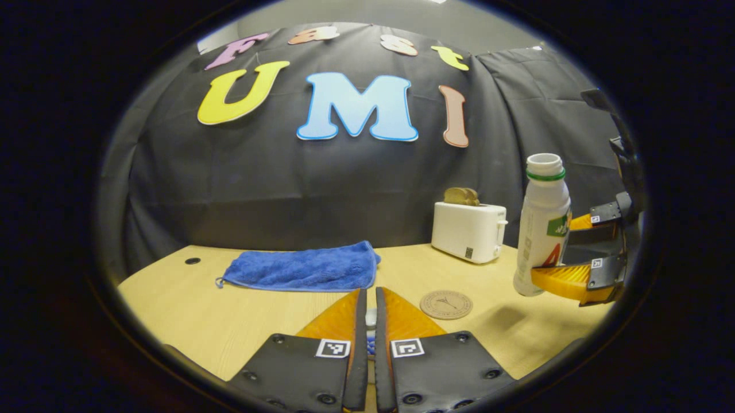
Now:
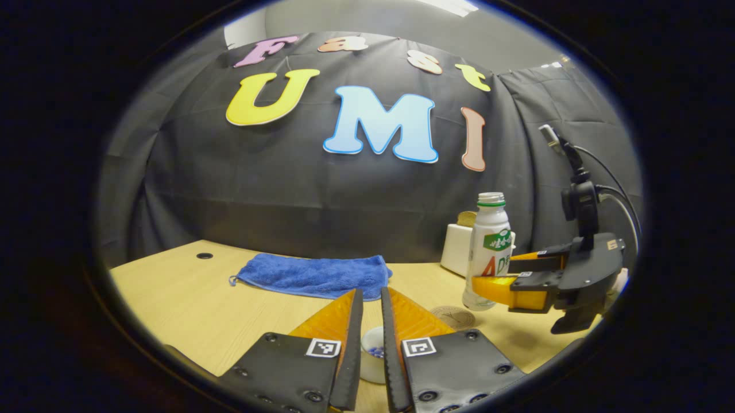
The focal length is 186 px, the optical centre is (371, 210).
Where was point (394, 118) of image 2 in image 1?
[368, 99]
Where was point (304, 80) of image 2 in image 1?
[274, 72]
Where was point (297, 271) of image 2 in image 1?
[281, 266]
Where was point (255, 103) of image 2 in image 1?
[225, 100]
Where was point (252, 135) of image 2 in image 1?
[225, 132]
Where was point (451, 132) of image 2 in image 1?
[429, 109]
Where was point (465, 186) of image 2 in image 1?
[448, 163]
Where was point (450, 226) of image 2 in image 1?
[437, 204]
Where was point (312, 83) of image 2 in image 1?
[282, 74]
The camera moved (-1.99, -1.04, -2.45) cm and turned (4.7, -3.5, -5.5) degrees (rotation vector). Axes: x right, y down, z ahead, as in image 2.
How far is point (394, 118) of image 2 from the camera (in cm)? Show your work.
Same point in image 1: (368, 99)
Lens distortion: too large to triangulate
Depth by eye ≈ 62.3 cm
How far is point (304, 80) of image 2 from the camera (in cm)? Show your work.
Same point in image 1: (274, 72)
Lens distortion: too large to triangulate
Depth by eye ≈ 53.2 cm
